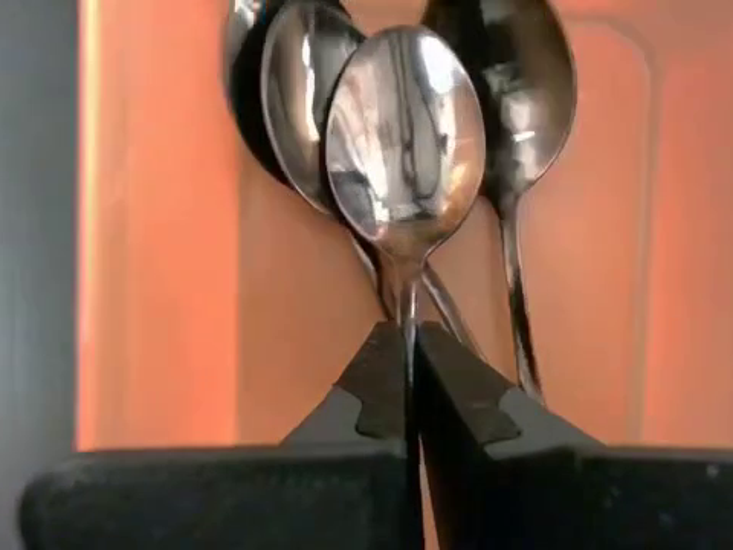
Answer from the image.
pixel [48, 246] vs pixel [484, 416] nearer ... Pixel [484, 416].
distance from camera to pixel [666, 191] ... 5.4 inches.
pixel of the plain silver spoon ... [400, 138]
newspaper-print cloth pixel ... Newspaper-print cloth not visible.
